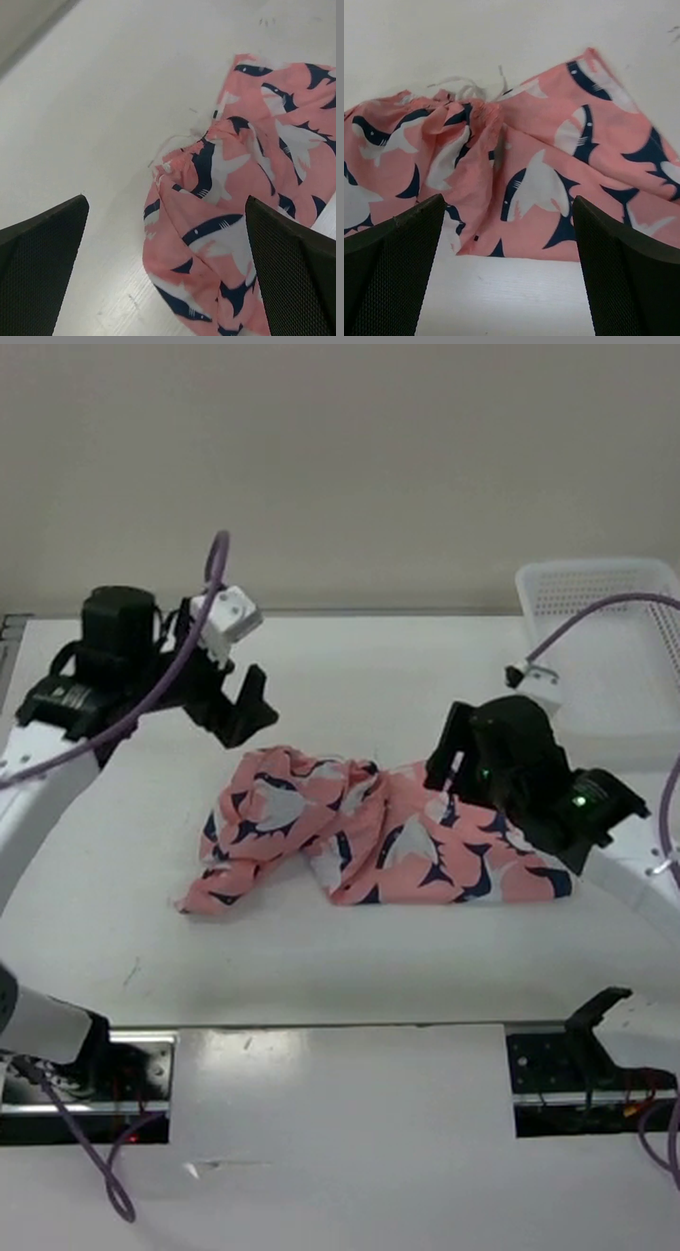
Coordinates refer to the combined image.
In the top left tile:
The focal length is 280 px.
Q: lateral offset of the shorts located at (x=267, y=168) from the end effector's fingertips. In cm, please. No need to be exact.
right: 11 cm
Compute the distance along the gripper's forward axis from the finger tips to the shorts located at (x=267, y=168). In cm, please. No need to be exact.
around 13 cm
